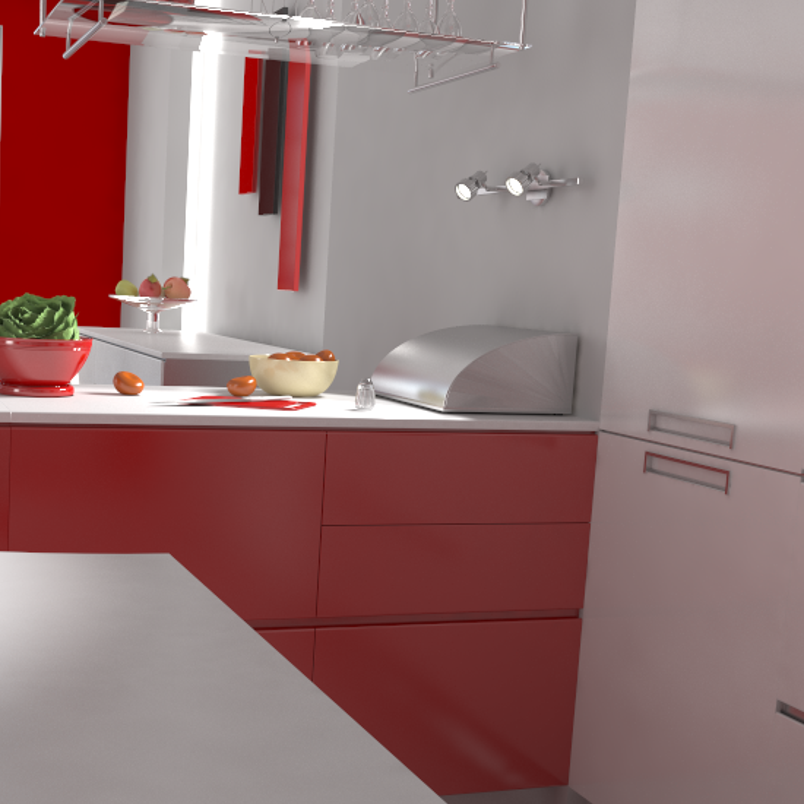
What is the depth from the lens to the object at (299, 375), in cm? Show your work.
Opposite edges: (250, 368), (336, 375)
Physical size across the view ≈ 19.5 cm
Size in pixels = √((336 - 250)² + (375 - 368)²) = 86 px
Focal length ≈ 1300 px
Depth = focal length · physical size / size in pixels = 1300 · 19.5 / 86 = 294.8 cm
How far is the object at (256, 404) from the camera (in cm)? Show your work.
Opposite edges: (179, 401), (317, 405)
Physical size across the view ≈ 28.3 cm
Size in pixels = √((317 - 179)² + (405 - 401)²) = 138 px
Depth = focal length · physical size / size in pixels = 1300 · 28.3 / 138 = 266.6 cm
